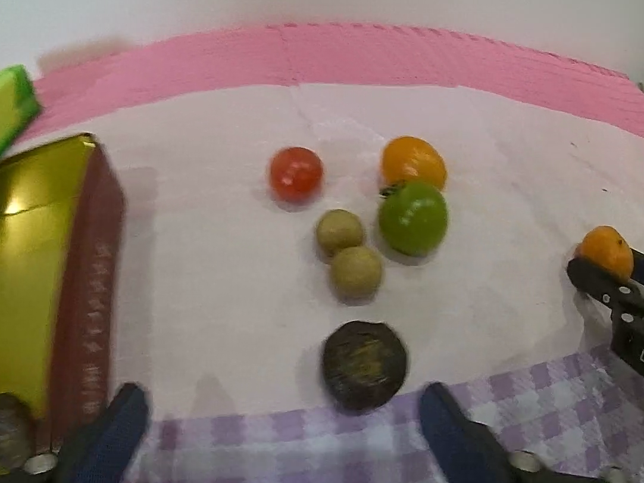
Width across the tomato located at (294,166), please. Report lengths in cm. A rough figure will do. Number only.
3
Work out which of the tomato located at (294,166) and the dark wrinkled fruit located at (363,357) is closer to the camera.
dark wrinkled fruit
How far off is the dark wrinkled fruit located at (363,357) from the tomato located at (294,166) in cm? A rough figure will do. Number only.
11
